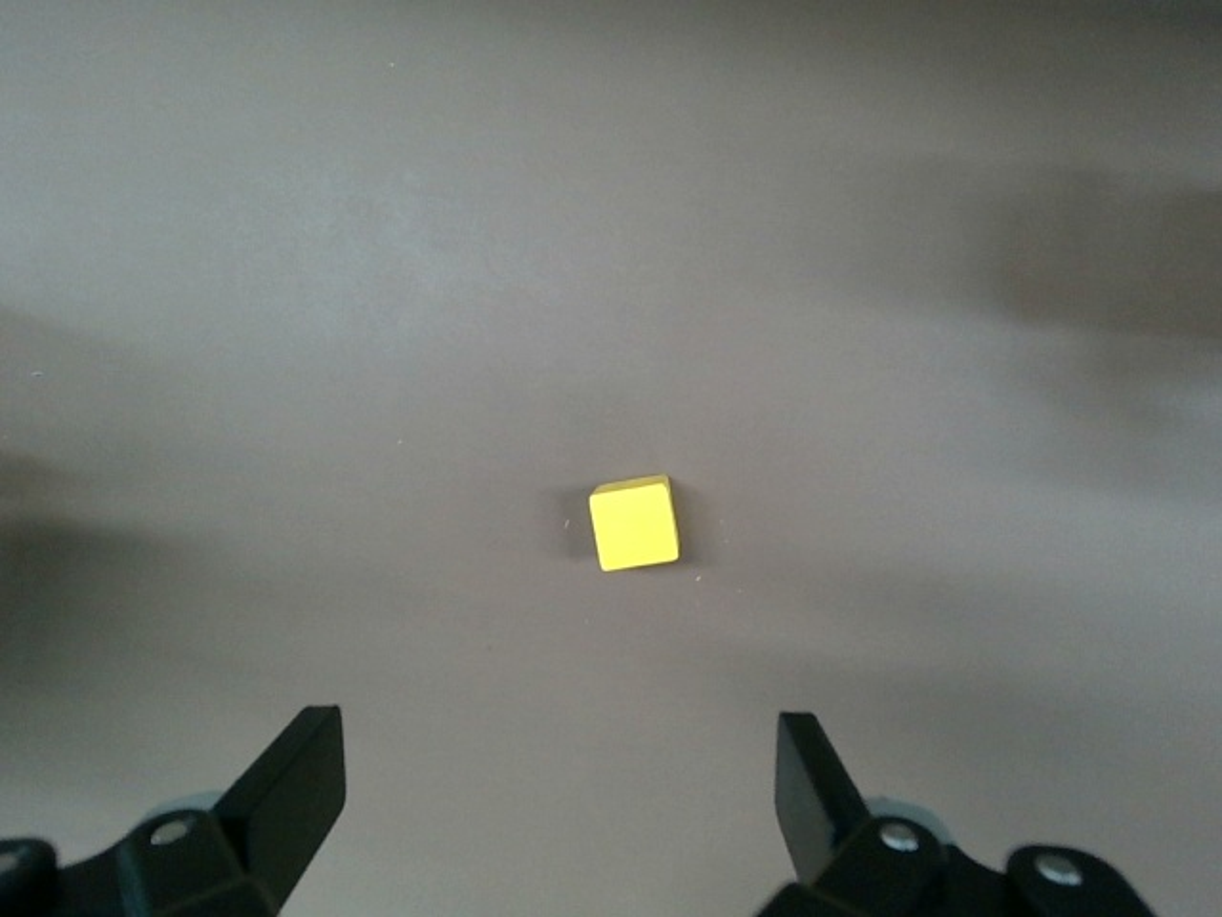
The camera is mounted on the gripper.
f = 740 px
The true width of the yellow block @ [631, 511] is 5.1 centimetres.
